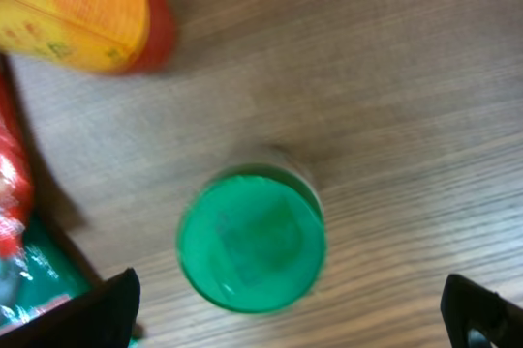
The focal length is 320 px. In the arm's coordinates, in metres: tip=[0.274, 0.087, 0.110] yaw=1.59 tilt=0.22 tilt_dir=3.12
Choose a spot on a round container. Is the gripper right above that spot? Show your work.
Round container: at (251, 237)
Where the gripper would land: (289, 246)
Error right in the image ~ -0.015 m
Error up in the image ~ 0.003 m
Image right, in the arm's axes = (cos(yaw), sin(yaw)) = (cos(1.59), sin(1.59)) = (-0.019, 1.000)
Image up, in the arm's axes = (-sin(yaw), cos(yaw)) = (-1.000, -0.019)
Move = error right * image right + error up * image up = -0.015 * (-0.019, 1.000) + 0.003 * (-1.000, -0.019) = (-0.003, -0.015) m
Goal = tip + move = (0.274, 0.087) + (-0.003, -0.015) = (0.271, 0.072) m
Length of the move = sqrt((-0.003)**2 + (-0.015)**2) = 0.015 m
Lined up (within 0.02 m)? 0.015 < 0.02, so yes
